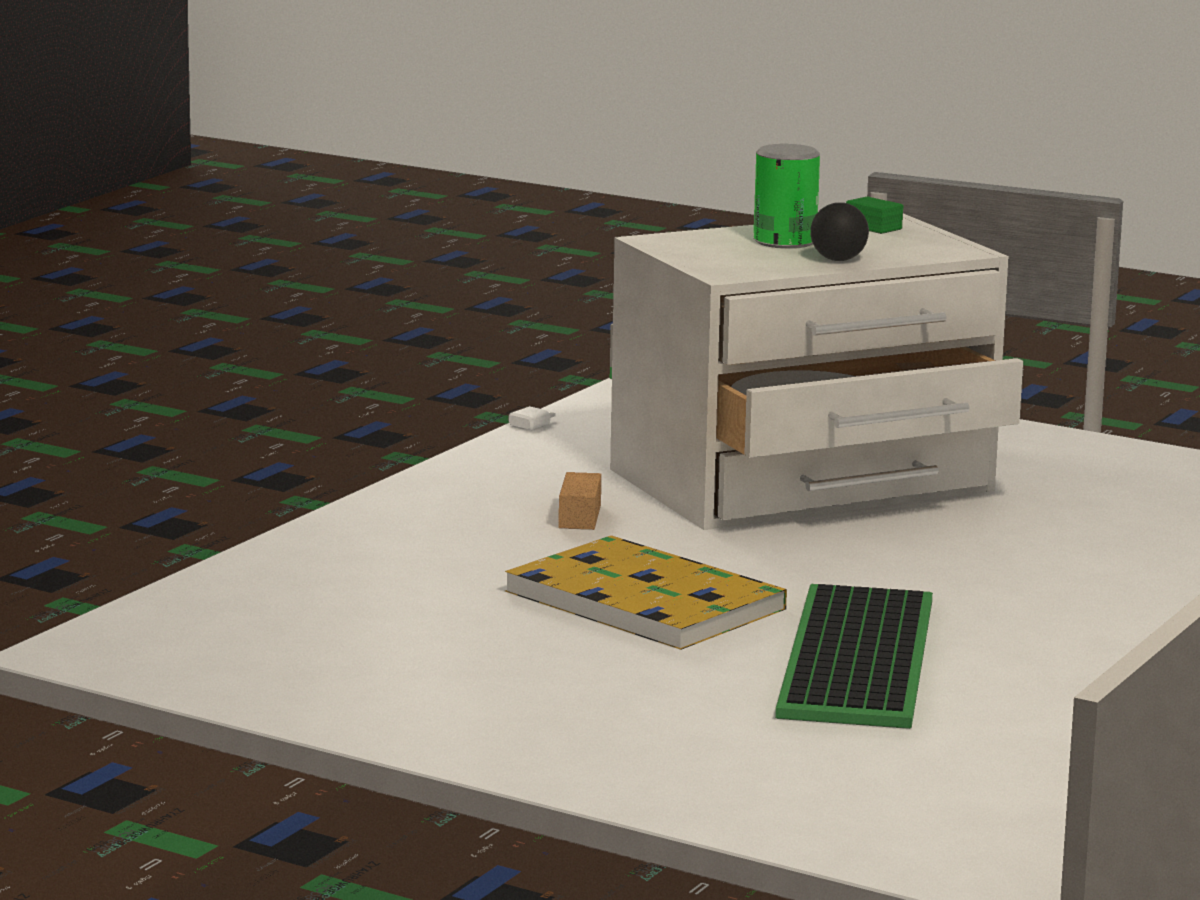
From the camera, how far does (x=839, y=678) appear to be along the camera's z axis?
3031 millimetres

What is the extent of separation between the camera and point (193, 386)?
6874mm

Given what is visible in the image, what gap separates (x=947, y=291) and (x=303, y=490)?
2.813m

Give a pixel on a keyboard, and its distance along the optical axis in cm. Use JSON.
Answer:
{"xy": [856, 656], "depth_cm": 309.8}

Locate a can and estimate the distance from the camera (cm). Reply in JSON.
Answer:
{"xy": [785, 195], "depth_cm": 358.4}

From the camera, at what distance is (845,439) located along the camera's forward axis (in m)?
3.476

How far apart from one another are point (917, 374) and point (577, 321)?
4007 mm

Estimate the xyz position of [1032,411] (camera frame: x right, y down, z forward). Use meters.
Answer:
(0.945, -0.084, 6.802)

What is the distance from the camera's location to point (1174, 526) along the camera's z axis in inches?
139.97

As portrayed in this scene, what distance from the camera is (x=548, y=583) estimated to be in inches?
128.44

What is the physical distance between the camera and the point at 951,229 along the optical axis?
16.503ft

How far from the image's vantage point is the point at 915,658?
3.096m

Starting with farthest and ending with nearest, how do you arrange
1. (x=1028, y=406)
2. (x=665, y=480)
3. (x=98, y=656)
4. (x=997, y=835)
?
1. (x=1028, y=406)
2. (x=665, y=480)
3. (x=98, y=656)
4. (x=997, y=835)

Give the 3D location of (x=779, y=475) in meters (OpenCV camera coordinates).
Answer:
(0.203, 0.029, 3.522)

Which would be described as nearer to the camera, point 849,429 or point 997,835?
point 997,835

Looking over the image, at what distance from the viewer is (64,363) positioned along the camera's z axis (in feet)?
23.081

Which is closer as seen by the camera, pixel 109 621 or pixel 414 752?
pixel 414 752

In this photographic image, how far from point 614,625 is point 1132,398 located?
390.0cm

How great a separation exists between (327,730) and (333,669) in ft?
0.521
